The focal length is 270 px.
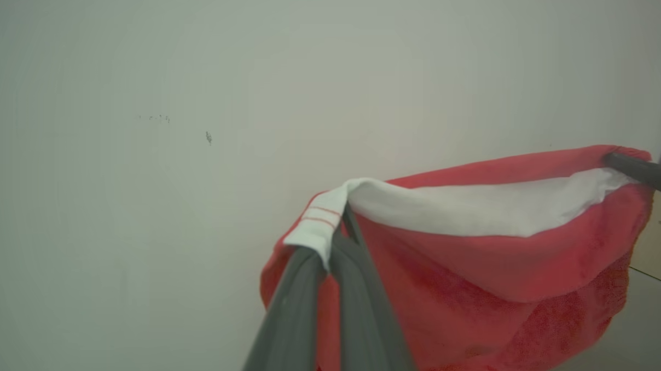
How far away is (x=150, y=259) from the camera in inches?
8.95

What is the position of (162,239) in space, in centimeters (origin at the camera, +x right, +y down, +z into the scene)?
(-15.0, 4.8, 22.9)

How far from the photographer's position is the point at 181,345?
258mm

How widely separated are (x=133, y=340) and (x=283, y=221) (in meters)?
0.18

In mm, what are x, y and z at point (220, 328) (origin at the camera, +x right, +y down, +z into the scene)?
(-119, 155, 274)

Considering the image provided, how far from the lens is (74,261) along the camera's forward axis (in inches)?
7.90

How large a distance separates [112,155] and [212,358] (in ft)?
0.77

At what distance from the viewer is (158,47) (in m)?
0.20

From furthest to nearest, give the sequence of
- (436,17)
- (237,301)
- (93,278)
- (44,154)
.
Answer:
1. (436,17)
2. (237,301)
3. (93,278)
4. (44,154)

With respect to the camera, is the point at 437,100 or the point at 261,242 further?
the point at 437,100

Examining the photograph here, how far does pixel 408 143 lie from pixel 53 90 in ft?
1.20

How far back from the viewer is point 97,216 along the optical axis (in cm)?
20.2

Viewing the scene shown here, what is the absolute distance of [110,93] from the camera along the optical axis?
0.19m

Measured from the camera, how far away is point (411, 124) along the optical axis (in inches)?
14.57

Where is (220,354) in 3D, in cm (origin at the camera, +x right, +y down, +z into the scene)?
(-12.3, 19.0, 28.1)

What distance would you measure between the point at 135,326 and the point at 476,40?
526 millimetres

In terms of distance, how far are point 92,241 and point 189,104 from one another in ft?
0.45

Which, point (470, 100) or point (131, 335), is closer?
point (131, 335)

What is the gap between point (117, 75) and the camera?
190 millimetres

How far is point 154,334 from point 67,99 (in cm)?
21.8

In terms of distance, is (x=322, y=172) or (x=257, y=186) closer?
(x=257, y=186)

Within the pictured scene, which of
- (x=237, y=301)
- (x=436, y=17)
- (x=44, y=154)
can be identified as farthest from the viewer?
(x=436, y=17)

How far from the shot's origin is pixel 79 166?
0.624ft
